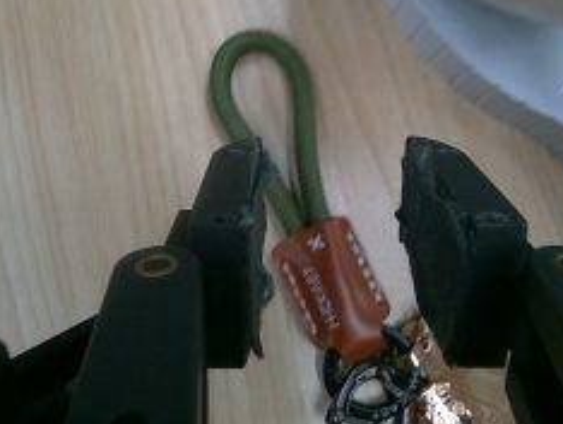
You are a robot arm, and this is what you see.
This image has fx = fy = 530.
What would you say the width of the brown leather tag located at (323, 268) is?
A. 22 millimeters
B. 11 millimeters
A
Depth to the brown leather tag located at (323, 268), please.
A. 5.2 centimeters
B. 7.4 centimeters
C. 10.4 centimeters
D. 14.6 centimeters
D
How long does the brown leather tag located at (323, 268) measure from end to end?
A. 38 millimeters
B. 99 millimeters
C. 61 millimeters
A
